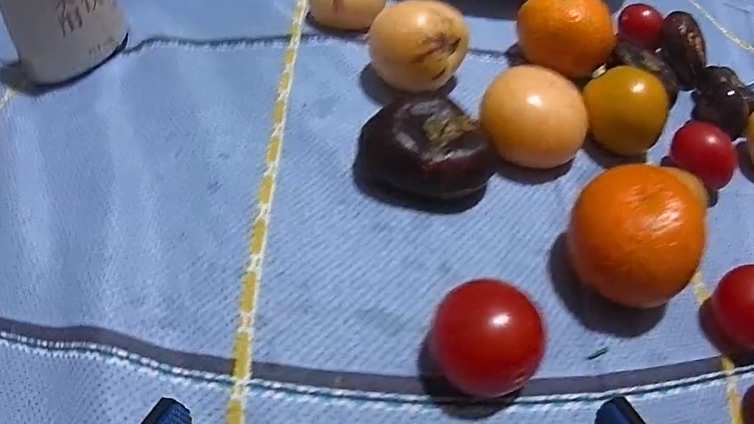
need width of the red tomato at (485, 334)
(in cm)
2.8 cm

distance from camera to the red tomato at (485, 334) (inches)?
4.5 in

